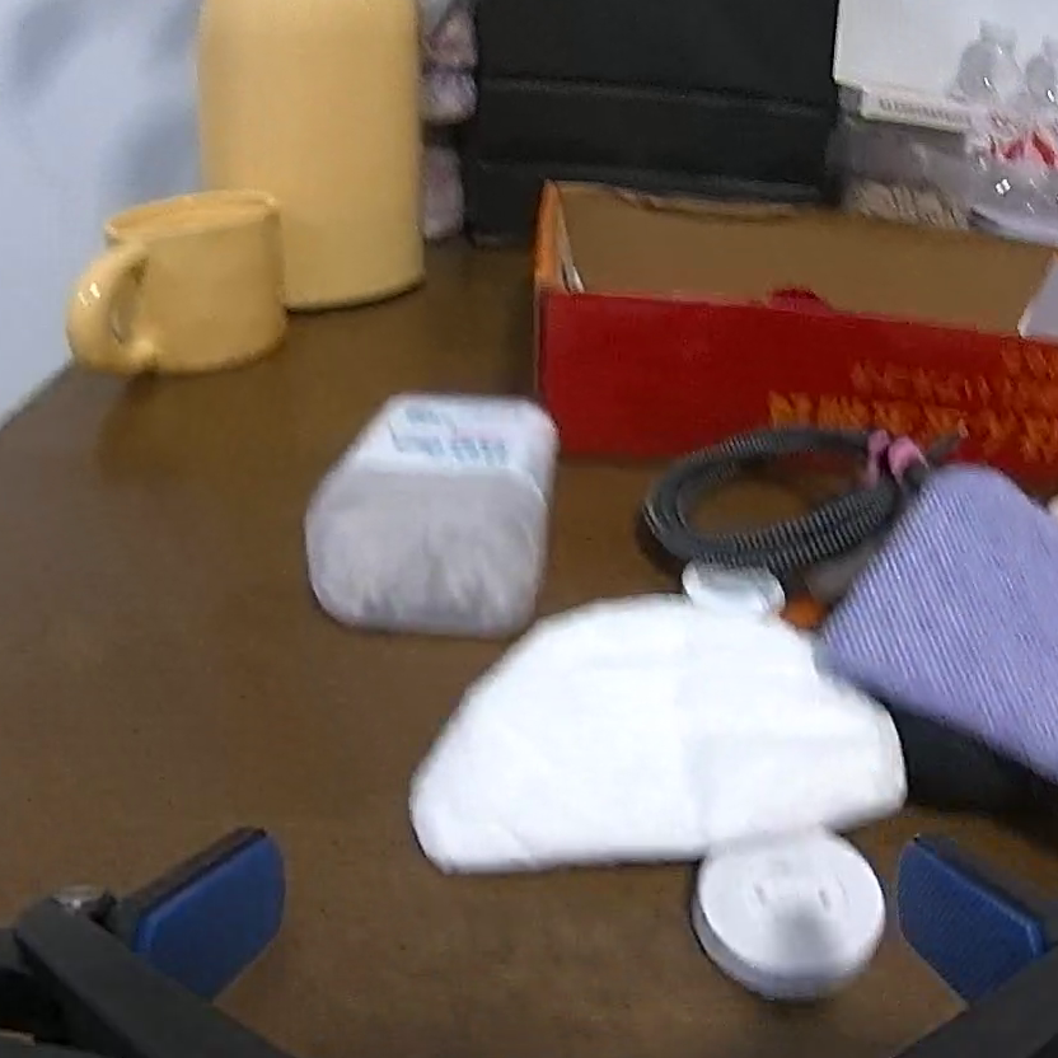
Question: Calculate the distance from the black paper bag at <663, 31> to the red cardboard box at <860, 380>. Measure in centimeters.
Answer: Around 39.9 centimeters.

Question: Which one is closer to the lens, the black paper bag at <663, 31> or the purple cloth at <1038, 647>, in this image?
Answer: The purple cloth.

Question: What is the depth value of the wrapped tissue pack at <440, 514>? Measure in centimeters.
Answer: Around 25.7 centimeters.

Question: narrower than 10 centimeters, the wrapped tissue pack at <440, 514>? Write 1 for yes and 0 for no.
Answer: 1

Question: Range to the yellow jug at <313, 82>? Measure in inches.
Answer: Around 17.5 inches.

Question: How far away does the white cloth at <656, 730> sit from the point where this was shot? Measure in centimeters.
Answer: Around 21.8 centimeters.

